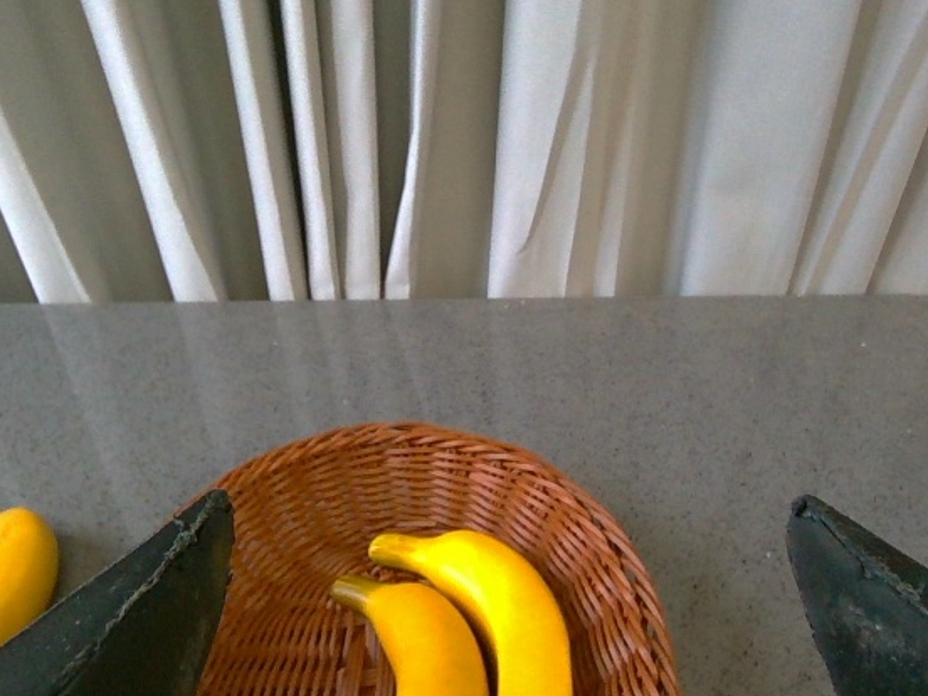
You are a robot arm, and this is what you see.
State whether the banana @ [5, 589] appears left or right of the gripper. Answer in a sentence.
Aligning the TCP with the banana @ [5, 589] requires a shift to the left.
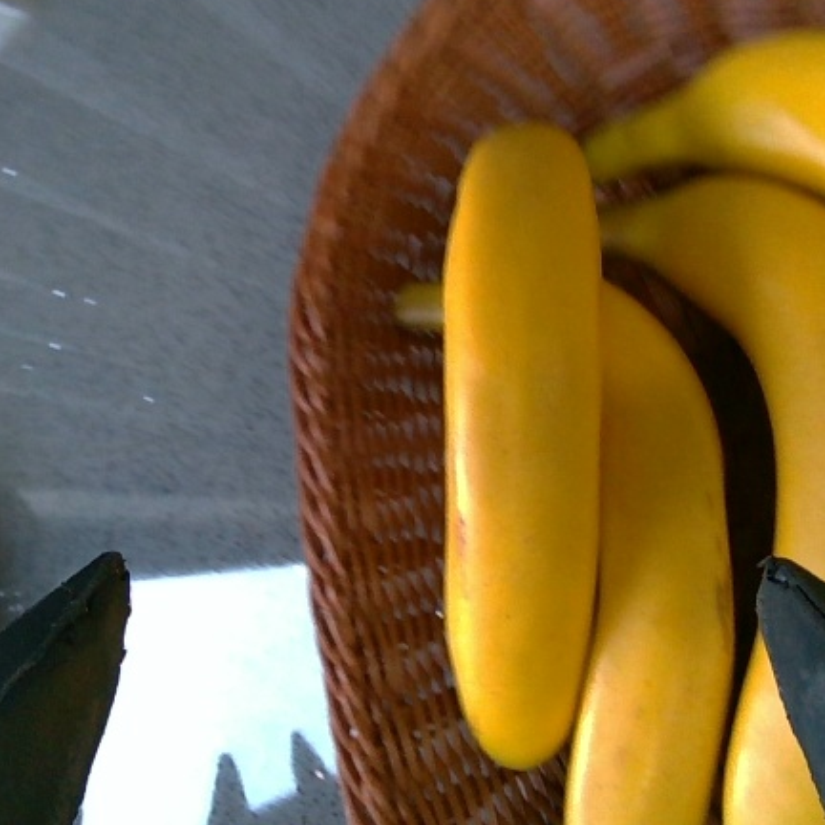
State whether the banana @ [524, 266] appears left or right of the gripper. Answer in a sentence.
Aligning the TCP with the banana @ [524, 266] requires a shift to the right.
